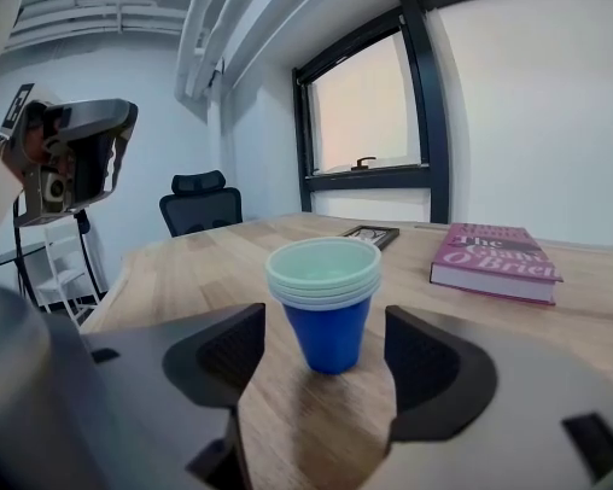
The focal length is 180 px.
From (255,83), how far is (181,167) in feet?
3.789

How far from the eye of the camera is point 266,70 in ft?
2.932

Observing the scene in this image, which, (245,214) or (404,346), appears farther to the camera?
(245,214)

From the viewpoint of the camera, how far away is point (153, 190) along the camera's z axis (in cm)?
148.4

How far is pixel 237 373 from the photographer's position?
7.3 cm

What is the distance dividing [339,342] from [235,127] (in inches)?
74.23

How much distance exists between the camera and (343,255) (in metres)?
0.135

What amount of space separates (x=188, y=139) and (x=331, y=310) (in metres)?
2.241

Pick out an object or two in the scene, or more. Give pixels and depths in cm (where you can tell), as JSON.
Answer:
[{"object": "pink book", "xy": [497, 262]}, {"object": "black office chair", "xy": [200, 203], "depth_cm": 102.7}, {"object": "cups", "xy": [325, 301], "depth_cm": 9.2}]

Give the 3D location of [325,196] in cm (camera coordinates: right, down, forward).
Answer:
(12.9, -34.0, 122.5)

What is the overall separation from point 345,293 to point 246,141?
156.5 cm

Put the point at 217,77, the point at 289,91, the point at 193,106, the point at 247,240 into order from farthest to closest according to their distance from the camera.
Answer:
1. the point at 193,106
2. the point at 217,77
3. the point at 289,91
4. the point at 247,240

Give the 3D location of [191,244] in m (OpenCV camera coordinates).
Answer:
(-0.363, 0.007, 0.531)

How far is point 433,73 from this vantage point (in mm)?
420

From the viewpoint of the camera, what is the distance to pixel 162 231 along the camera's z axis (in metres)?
1.618

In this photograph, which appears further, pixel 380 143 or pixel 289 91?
pixel 289 91

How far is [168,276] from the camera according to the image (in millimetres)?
311

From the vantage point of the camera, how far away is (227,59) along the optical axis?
1025mm
